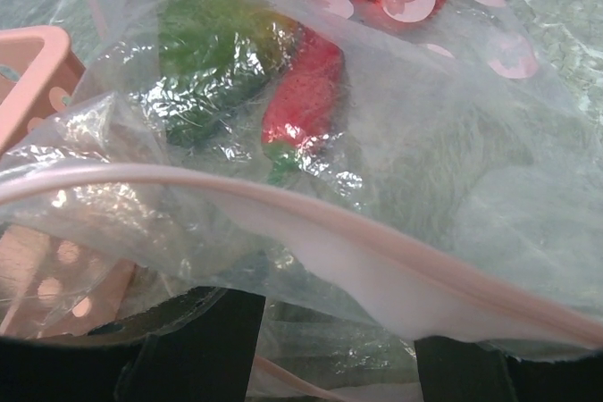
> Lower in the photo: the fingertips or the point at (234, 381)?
the point at (234, 381)
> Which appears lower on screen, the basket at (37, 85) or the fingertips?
the fingertips
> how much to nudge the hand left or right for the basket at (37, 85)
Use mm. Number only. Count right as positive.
-92
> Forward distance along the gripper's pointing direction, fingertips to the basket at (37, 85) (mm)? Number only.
24
